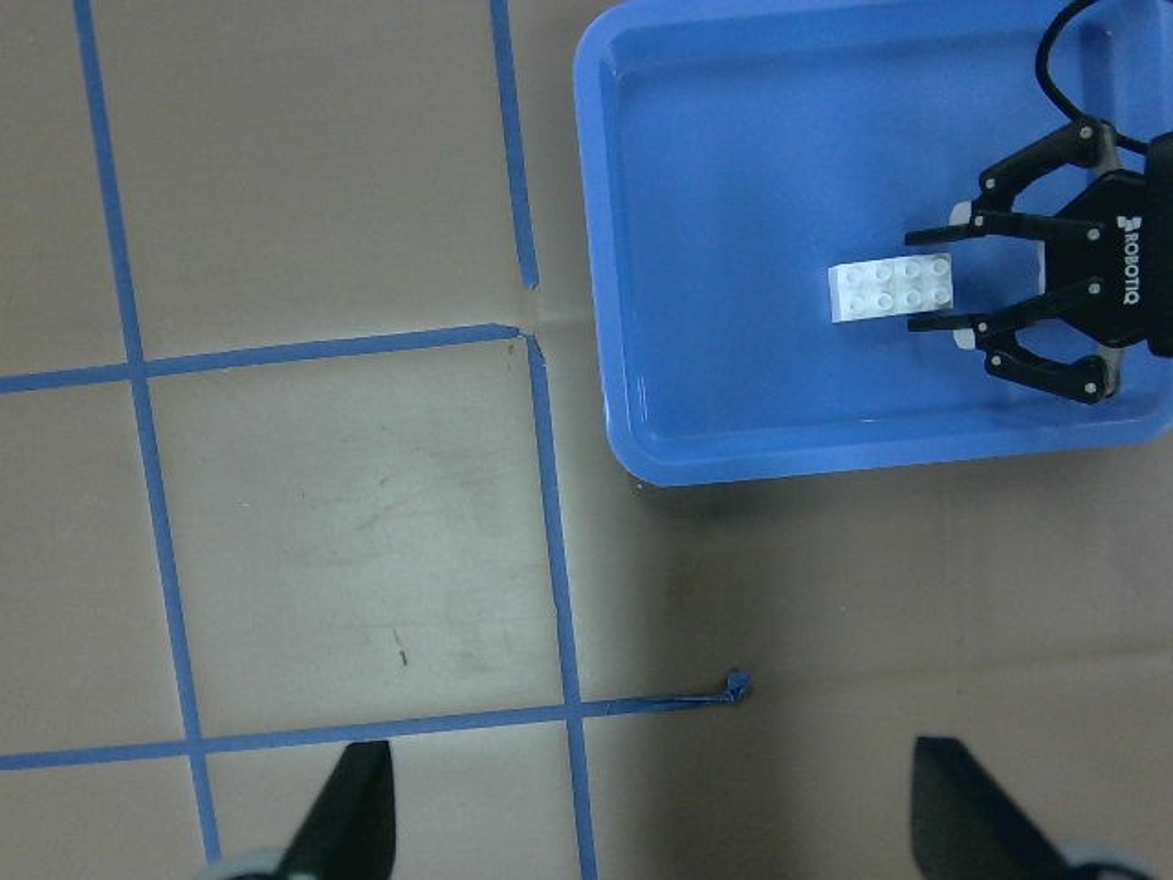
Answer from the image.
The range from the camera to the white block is 48.6 cm.
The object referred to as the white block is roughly 6.7 cm long.
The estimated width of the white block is 3.2 cm.
